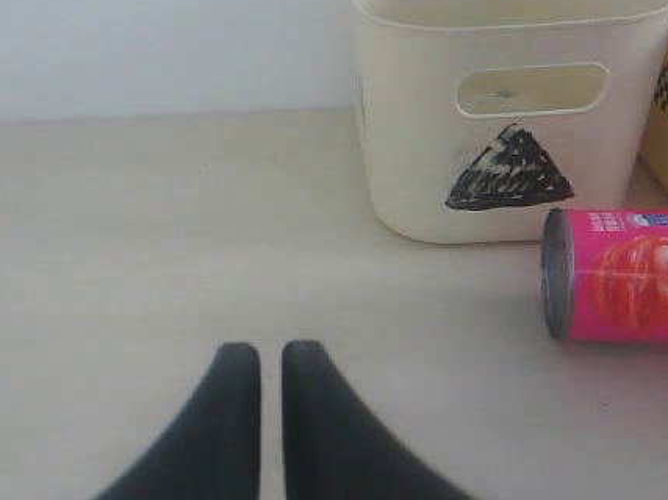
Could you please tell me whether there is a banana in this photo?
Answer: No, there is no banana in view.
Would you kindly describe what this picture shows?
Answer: A dark two-fingered gripper points over a pale surface, with a cream bin marked with a black scribbled triangle and a pink can lying on its side to the right.
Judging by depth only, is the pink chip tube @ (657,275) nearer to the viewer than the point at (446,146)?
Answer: yes
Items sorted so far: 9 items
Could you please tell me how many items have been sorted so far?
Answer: 9 items
